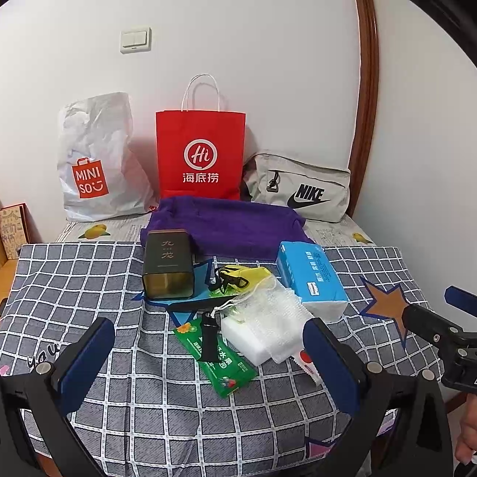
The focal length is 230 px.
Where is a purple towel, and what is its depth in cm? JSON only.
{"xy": [244, 230], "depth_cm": 53.7}
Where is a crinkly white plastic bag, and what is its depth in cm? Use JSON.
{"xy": [104, 181], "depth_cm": 47.0}
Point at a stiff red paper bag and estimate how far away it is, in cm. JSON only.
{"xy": [199, 146], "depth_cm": 53.0}
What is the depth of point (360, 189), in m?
0.727
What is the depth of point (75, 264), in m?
0.406
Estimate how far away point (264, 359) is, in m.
0.258
